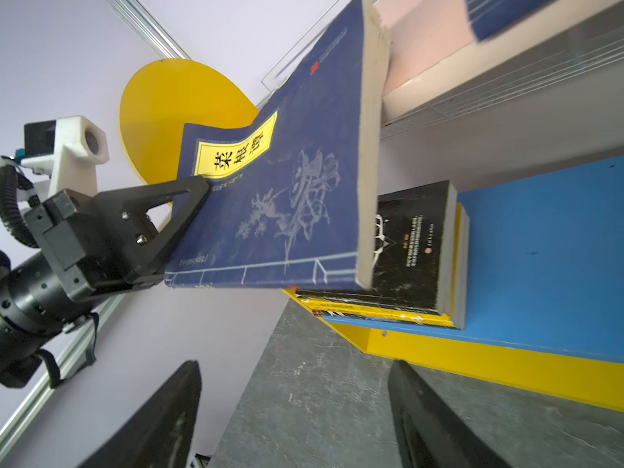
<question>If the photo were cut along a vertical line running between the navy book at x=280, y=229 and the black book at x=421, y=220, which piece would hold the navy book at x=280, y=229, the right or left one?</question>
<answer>left</answer>
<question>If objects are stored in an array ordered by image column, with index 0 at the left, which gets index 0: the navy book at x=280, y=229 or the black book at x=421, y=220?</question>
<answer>the navy book</answer>
